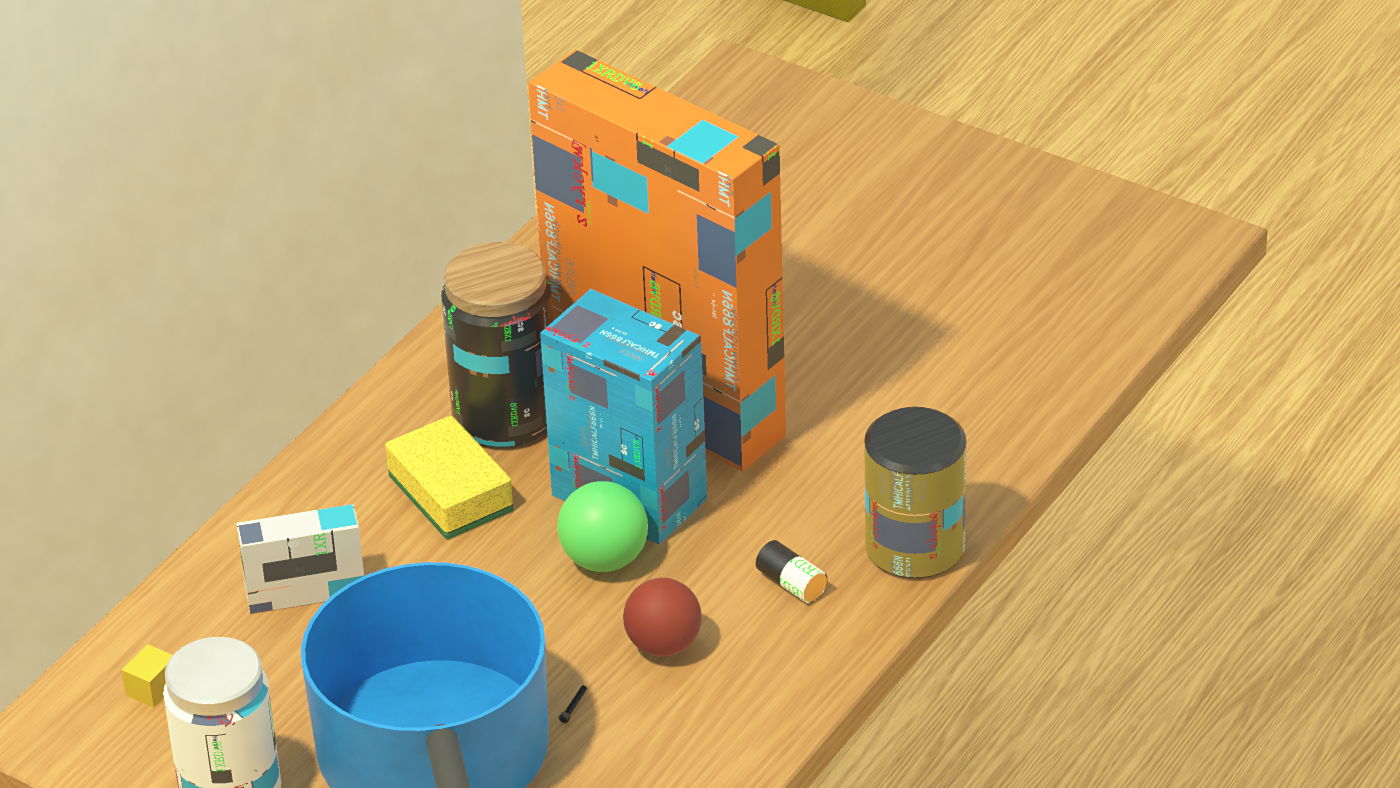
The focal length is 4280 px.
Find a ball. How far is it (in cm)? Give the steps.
Location: (602, 526)
Edge pixels: (571, 494), (634, 558)
Apparent span = sqrt((634 - 571)^2 + (558 - 494)^2) = 90 px
True span ≈ 6.6 cm
Depth = focal length * true span / apparent span = 4280 * 6.6 / 90 = 313.9 cm
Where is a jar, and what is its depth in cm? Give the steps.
Location: (497, 341)
Edge pixels: (492, 242), (506, 446)
Apparent span = sqrt((506 - 492)^2 + (446 - 242)^2) = 204 px
True span ≈ 15.8 cm
Depth = focal length * true span / apparent span = 4280 * 15.8 / 204 = 331.5 cm
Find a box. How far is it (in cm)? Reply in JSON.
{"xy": [668, 232], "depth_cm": 314.6}
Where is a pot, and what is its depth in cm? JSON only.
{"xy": [427, 681], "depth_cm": 307.3}
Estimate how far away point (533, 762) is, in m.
2.991
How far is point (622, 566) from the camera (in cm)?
314.3
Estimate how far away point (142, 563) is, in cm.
358.7
